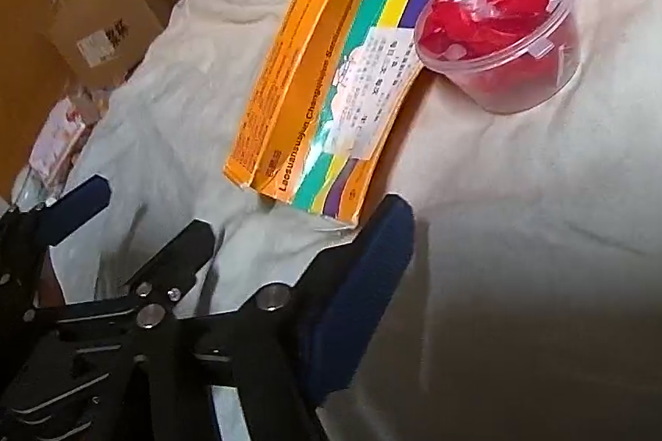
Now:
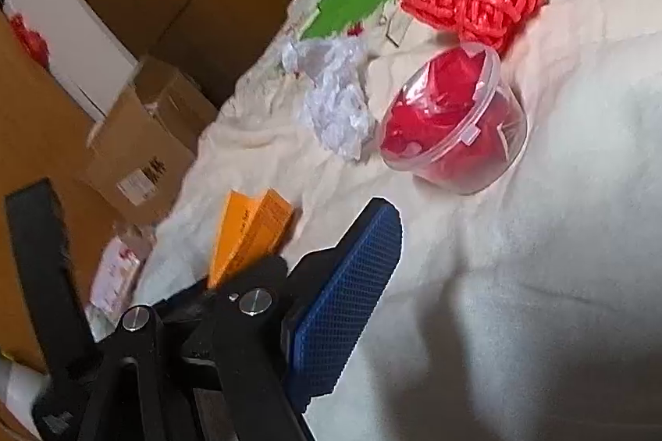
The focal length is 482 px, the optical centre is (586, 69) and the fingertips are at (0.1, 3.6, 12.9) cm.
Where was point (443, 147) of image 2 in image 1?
[503, 55]
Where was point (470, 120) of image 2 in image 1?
[541, 33]
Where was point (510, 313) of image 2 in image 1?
[551, 252]
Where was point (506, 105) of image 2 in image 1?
[570, 26]
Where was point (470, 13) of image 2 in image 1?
out of view
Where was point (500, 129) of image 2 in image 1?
[562, 50]
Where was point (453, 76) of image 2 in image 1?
out of view
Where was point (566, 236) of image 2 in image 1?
[623, 179]
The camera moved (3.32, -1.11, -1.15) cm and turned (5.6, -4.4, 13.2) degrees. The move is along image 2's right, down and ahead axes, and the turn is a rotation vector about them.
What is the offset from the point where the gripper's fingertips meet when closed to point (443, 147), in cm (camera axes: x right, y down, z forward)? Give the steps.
Match in image 1: (503, 55)
Lens distortion: small
Without the rotation = (503, 55) rotated by (-5.6, 4.4, -13.2) degrees = (545, 117)
Parallax in x = 545 - 443 = 102 px
Pixels from centre = 545 - 586 = -41 px
Depth = (focal length × move right - pixels from centre × move ahead) / parallax = (482 × 3.32 - (-41) × (-1.15)) / 102 = (1600.24 - 47.15) / 102 = 1553.09 / 102 = 15.2 cm
Right of the camera ≈ -4.7 cm
Down from the camera ≈ 2.6 cm
Offset = (right, down, depth) - fingertips = (-4.7, 2.6, 15.2) - (0.1, 3.6, 12.9) = (-4.8, -1.0, 2.3) cm
Would the fingertips close on that exact spot? no
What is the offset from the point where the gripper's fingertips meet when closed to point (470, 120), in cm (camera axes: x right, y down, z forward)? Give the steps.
Match in image 1: (541, 33)
Lens distortion: small
Without the rotation = (541, 33) rotated by (-5.6, 4.4, -13.2) degrees = (576, 87)
Parallax in x = 576 - 470 = 106 px
Pixels from centre = 576 - 586 = -10 px
Depth = (focal length × move right - pixels from centre × move ahead) / parallax = (482 × 3.32 - (-10) × (-1.15)) / 106 = (1600.24 - 11.5) / 106 = 1588.74 / 106 = 15.0 cm
Right of the camera = (x - centre x) × depth / focal length = (470 - 586) × 15.0 / 482 = -3.6 cm
Down from the camera = (y - centre y) × depth / focal length = (120 - 69) × 15.0 / 482 = 1.6 cm
Offset = (right, down, depth) - fingertips = (-3.6, 1.6, 15.0) - (0.1, 3.6, 12.9) = (-3.7, -2.0, 2.1) cm
Would the fingertips close on that exact spot? no
